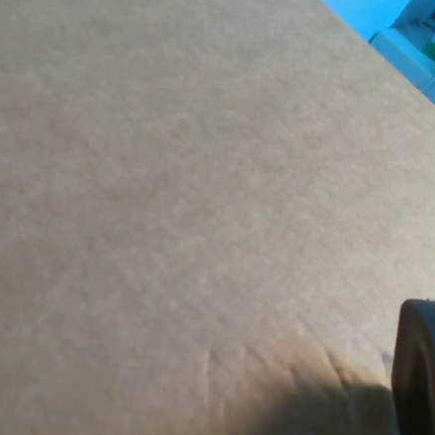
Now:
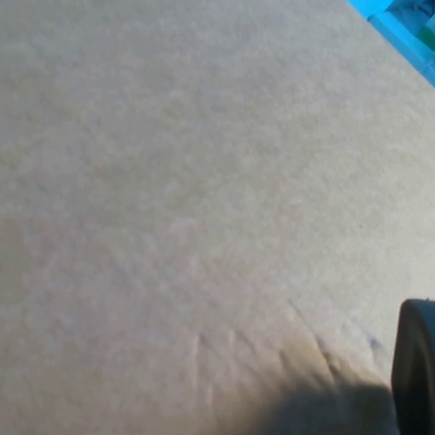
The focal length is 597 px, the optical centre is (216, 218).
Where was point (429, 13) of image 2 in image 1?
[434, 28]
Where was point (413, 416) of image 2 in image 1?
on the gripper
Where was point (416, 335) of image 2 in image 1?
on the gripper
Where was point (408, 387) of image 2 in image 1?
on the gripper
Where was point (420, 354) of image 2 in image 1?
on the gripper
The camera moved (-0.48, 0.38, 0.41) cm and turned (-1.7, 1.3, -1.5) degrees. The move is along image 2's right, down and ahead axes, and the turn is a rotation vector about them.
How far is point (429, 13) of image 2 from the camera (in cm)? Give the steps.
Match in image 1: (434, 28)
Lens distortion: small
Without the rotation = (434, 28) rotated by (1.7, -1.3, 1.5) degrees = (426, 16)
Parallax in x = 426 - 429 = -3 px, too small to triangulate
Depth ≈ 135.2 cm
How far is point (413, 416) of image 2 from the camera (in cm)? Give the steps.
Match in image 1: it moves with the camera, so can't triangulate
Depth ≈ 10.4 cm
